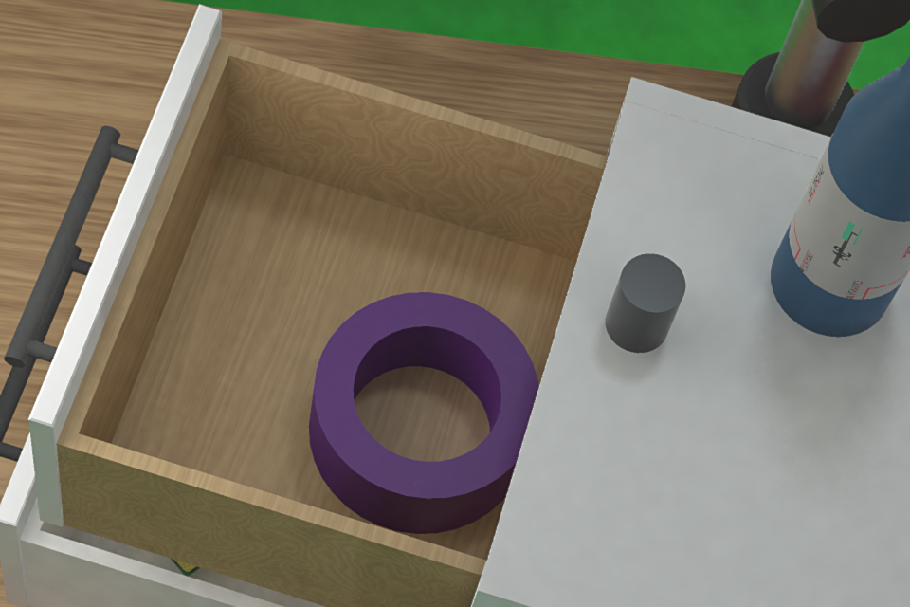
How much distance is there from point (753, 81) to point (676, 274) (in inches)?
17.89

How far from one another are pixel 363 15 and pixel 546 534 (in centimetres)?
152.3

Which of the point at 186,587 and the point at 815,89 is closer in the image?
the point at 186,587

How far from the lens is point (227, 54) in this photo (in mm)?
1254

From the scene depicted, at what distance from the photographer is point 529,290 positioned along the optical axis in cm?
132.5

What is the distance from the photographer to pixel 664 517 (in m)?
1.119

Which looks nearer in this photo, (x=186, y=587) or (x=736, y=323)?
(x=736, y=323)

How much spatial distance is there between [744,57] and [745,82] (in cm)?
105.7

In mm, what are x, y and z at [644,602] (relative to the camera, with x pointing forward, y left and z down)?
(1098, -86, 135)

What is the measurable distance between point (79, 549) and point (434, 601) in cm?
20.8

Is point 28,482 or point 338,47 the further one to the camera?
point 338,47

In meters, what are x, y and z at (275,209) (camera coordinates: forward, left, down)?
(1.330, 0.098, -0.052)

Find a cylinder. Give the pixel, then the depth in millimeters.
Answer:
[645,303], 1120 millimeters

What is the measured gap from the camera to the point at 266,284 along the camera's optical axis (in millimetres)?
1309

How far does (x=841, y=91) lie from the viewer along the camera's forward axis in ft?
5.005

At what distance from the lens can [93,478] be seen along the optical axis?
3.841ft

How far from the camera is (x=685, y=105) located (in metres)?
1.222

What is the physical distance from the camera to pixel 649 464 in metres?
1.130
